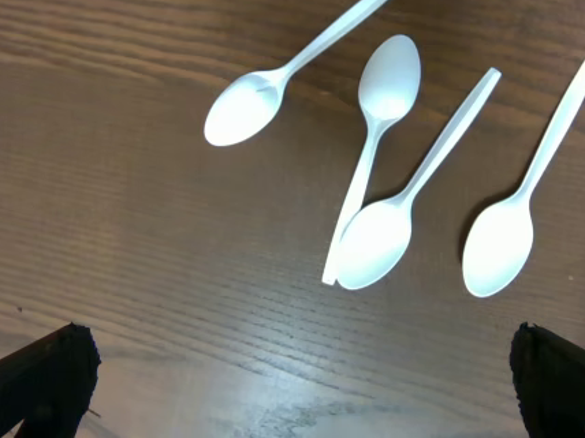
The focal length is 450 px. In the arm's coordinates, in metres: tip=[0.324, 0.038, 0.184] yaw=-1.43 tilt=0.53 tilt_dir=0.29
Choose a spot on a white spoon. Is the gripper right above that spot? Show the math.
White spoon: at (375, 239)
Where the gripper would land: (321, 264)
Gap right in the image ≈ 0.034 m
Gap up in the image ≈ 0.017 m
Image right, in the arm's axes = (cos(yaw), sin(yaw)) = (cos(-1.43), sin(-1.43)) = (0.140, -0.990)
Image up, in the arm's axes = (-sin(yaw), cos(yaw)) = (0.990, 0.140)
Move = gap right * image right + gap up * image up = 0.034 * (0.140, -0.990) + 0.017 * (0.990, 0.140) = (0.022, -0.031) m
Target = tip + move = (0.324, 0.038) + (0.022, -0.031) = (0.346, 0.007) m
Length of the move = sqrt(0.022^2 + (-0.031)^2) = 0.038 m
Lined up (within 0.02 m)? 0.038 >= 0.02, so no
